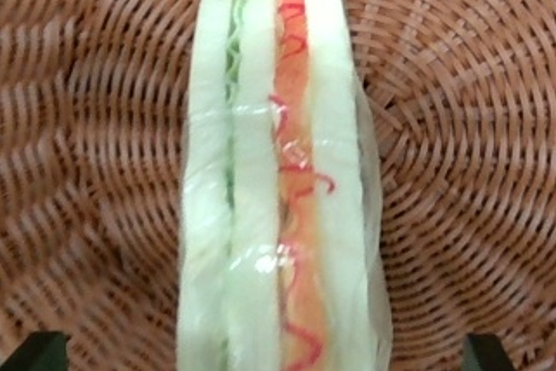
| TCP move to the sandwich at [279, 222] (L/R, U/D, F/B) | right 0.2 centimeters, then up 2.7 centimeters, then forward 1.3 centimeters |
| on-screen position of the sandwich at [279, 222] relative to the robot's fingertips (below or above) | above |
